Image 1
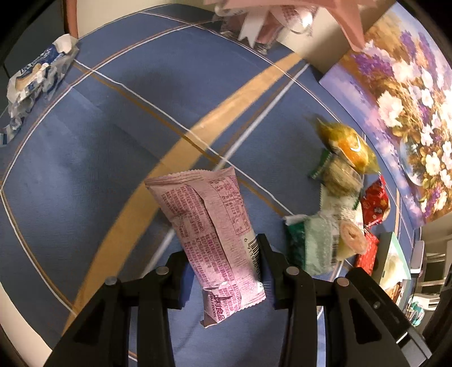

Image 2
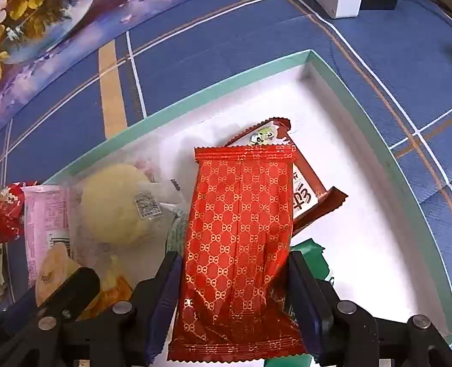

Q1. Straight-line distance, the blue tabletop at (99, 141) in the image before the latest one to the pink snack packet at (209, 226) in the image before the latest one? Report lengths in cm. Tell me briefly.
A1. The distance is about 13.7 centimeters.

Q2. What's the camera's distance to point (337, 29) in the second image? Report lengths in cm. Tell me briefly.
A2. About 21.1 centimeters from the camera.

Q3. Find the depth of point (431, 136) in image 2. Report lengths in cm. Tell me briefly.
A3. The camera is 16.0 centimeters from point (431, 136) in image 2.

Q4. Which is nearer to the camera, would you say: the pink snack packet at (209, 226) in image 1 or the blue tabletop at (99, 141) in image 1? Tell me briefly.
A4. Looks like the pink snack packet.

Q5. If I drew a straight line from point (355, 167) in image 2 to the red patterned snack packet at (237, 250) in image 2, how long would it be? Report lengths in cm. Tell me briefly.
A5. About 10.9 centimeters, straight-line.

